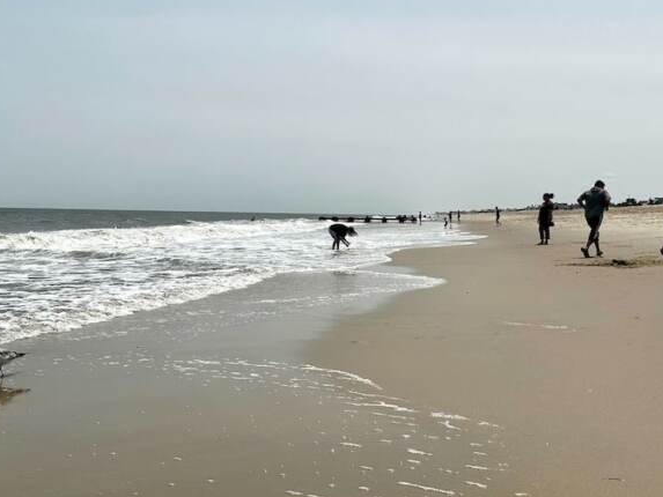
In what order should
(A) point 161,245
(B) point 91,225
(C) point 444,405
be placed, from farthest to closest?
(B) point 91,225
(A) point 161,245
(C) point 444,405

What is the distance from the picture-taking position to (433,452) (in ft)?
14.6

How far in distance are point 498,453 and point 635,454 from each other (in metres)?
0.73

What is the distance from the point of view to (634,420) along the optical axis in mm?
4960

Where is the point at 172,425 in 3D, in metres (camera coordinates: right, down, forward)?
(-1.04, 1.16, 4.93)

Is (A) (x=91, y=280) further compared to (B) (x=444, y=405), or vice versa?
(A) (x=91, y=280)

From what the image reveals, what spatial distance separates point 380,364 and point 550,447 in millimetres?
2608

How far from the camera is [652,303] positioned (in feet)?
34.0

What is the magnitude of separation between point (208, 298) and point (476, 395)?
23.2 ft

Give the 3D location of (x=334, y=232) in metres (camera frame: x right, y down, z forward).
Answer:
(0.10, -0.54, 25.86)

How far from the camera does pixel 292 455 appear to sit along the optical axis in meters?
4.34

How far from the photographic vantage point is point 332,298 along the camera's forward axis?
482 inches

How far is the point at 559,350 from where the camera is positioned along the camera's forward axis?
7267 millimetres

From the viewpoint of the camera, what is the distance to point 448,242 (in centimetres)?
3386

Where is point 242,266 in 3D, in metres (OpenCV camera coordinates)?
(-2.30, 0.46, 19.22)

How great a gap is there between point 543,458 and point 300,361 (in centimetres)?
317

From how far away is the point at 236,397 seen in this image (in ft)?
18.7

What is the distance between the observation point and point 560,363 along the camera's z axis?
6707 millimetres

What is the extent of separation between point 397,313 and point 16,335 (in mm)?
4845

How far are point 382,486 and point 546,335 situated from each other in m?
4.68

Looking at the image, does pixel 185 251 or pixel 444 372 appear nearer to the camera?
pixel 444 372

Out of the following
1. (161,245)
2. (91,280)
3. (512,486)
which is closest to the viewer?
(512,486)

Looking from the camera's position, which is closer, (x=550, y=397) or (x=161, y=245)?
(x=550, y=397)
